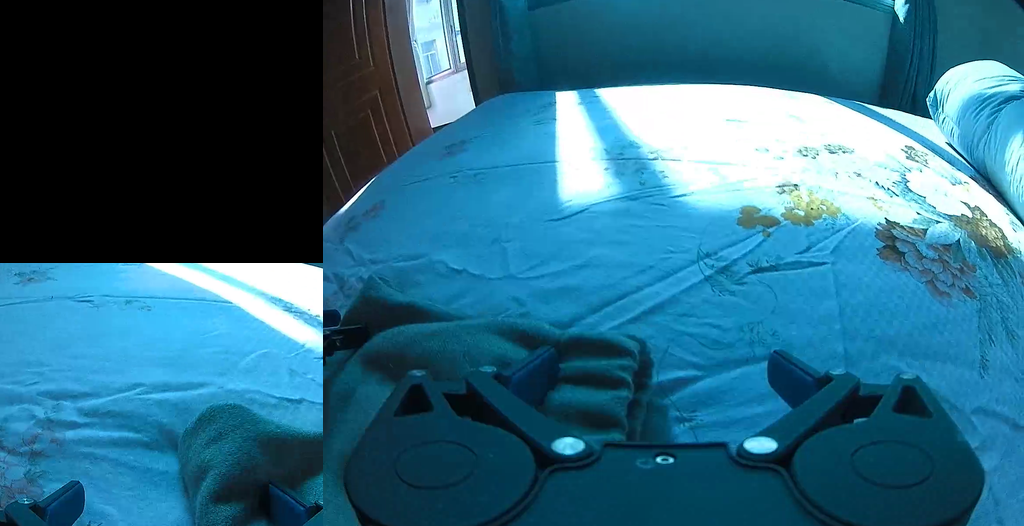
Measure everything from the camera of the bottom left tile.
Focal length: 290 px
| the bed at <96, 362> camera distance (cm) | 26 |
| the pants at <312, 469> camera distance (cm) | 14 |
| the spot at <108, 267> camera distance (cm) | 54 |
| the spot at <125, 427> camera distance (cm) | 20 |
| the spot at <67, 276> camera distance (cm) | 49 |
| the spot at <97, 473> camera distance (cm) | 17 |
